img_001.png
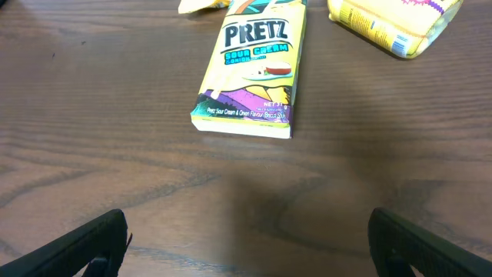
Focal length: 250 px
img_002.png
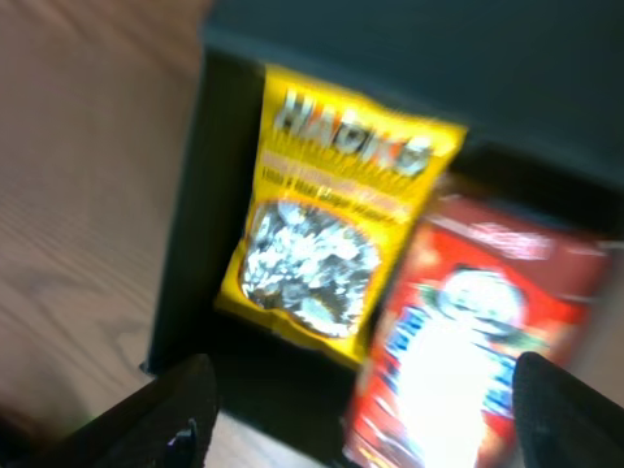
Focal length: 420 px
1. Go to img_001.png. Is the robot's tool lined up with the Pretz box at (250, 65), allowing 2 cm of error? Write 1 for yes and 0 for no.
0
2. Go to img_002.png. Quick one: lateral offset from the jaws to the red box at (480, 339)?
5.1 cm to the right
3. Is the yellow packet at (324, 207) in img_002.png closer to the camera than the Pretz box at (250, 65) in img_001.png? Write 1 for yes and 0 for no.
0
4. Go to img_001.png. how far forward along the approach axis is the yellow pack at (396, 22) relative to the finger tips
about 14.5 cm
